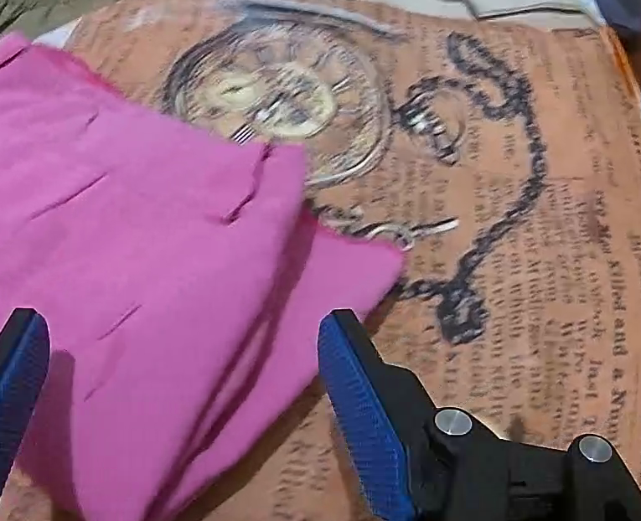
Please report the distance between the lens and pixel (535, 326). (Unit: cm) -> Roughly 21.5 cm.
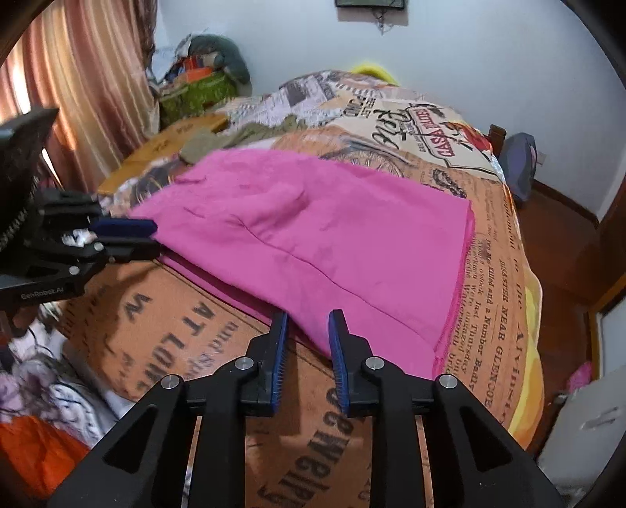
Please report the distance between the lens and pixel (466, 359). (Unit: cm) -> Roughly 16.4 cm.
